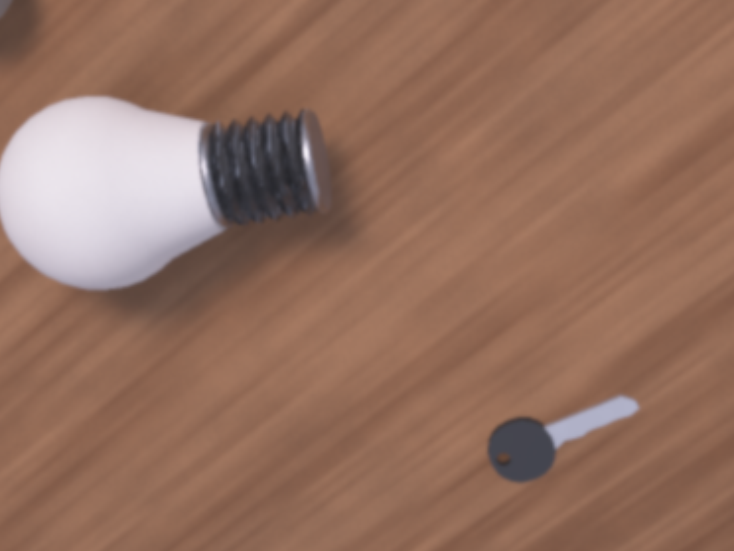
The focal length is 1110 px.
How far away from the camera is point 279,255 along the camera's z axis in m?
0.300

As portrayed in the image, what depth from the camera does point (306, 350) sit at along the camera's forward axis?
0.307 m

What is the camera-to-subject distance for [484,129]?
0.285 meters

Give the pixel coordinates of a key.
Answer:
(543, 441)

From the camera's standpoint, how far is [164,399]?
31.5cm

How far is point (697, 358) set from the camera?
0.297 m

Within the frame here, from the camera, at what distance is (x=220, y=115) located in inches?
11.42

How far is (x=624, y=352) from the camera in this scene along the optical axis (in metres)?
0.299

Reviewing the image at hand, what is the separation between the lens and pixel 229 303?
30.5 centimetres

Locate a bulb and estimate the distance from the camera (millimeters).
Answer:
[148,184], 256 millimeters
